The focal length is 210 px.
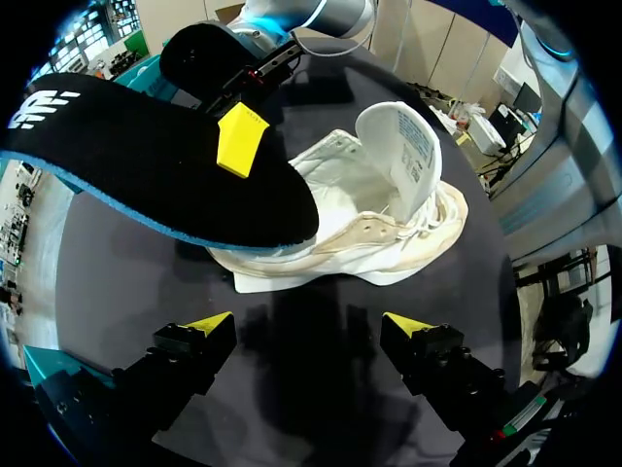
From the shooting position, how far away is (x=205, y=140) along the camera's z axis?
0.290 ft

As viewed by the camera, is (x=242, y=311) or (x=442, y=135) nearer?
(x=242, y=311)

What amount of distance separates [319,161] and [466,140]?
2.218 meters

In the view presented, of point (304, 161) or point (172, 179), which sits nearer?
point (172, 179)

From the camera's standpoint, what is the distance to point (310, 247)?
0.135m

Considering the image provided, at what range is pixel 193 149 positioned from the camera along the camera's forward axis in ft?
0.267

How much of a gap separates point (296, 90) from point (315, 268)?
1.277ft

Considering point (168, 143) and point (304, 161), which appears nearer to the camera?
point (168, 143)

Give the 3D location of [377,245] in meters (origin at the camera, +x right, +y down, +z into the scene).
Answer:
(0.050, 0.006, 0.144)

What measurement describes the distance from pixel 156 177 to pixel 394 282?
22.8 cm

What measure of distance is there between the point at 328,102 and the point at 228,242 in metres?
0.372

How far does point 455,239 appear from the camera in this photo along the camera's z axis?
0.186 meters

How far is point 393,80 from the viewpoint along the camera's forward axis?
0.401 metres

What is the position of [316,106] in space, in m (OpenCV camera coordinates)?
(0.013, -0.245, 0.327)

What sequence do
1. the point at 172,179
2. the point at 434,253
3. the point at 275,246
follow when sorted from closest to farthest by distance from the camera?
the point at 172,179 < the point at 275,246 < the point at 434,253

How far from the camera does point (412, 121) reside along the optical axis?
87mm

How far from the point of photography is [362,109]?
32.9cm

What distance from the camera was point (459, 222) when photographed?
178 mm

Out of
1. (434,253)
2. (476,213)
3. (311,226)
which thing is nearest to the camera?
(311,226)

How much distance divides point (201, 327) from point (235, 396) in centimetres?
16.2

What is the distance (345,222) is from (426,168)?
0.420ft

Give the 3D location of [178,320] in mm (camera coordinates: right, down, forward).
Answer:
(-155, 97, 193)

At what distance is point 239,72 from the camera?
4.47 inches
